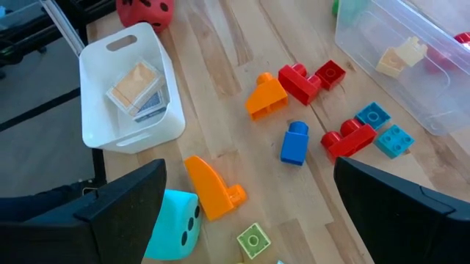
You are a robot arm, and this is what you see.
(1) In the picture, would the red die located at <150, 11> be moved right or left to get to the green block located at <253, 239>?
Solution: Right
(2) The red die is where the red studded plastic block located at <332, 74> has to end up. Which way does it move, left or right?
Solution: Left
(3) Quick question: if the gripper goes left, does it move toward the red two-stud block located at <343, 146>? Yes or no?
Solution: No
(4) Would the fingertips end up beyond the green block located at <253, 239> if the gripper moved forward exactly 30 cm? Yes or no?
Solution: Yes
